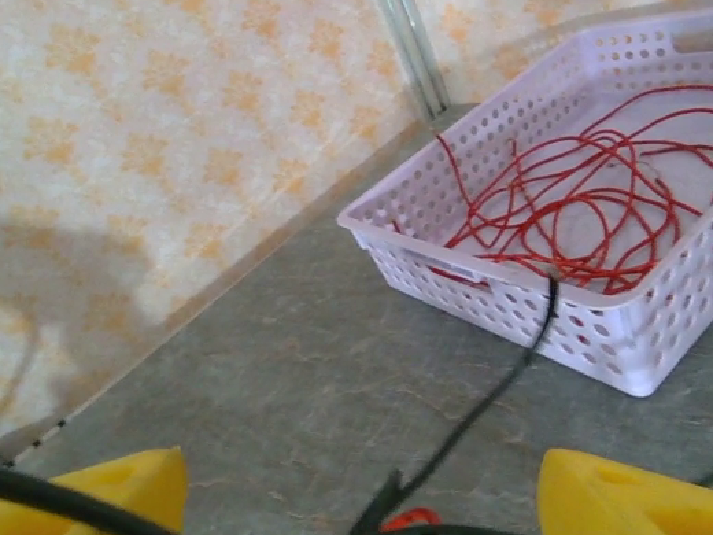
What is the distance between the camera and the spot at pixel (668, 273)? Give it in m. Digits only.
0.253

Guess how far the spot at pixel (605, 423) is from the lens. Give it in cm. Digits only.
28.3

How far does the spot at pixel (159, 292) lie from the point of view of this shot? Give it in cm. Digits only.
65.5

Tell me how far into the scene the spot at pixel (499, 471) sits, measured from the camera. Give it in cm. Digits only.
28.8

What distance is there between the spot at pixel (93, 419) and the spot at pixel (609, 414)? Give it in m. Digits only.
0.458

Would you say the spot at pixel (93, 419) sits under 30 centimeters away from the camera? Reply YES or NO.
NO

